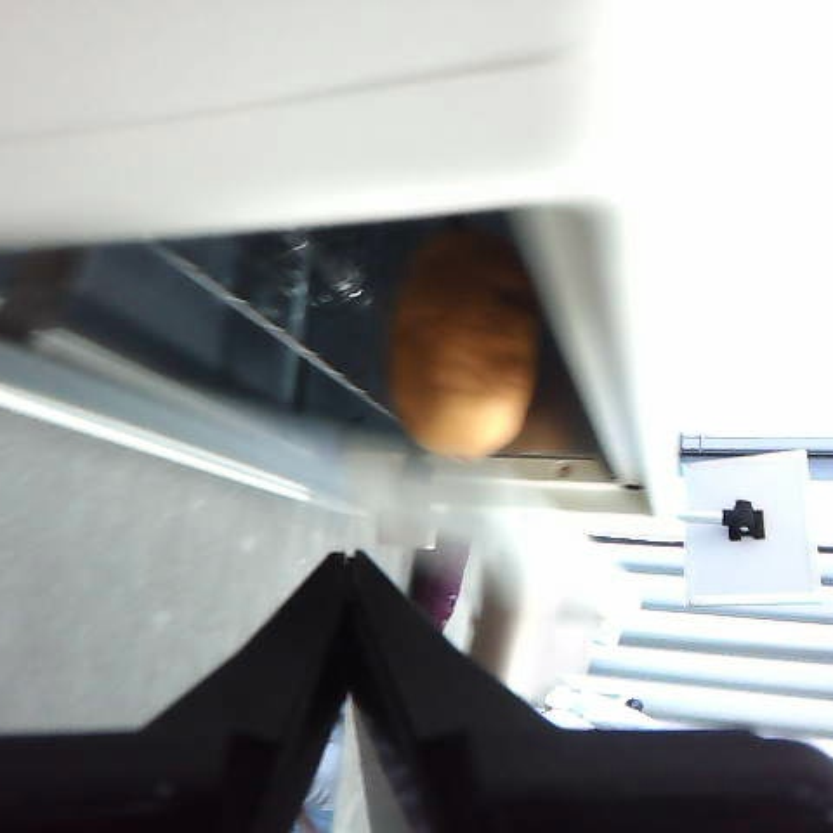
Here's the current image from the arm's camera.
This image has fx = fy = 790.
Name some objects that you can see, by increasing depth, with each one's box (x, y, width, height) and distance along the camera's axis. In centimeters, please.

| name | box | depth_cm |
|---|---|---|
| white board | [684, 451, 137, 153] | 129.2 |
| black clip | [722, 500, 43, 41] | 134.3 |

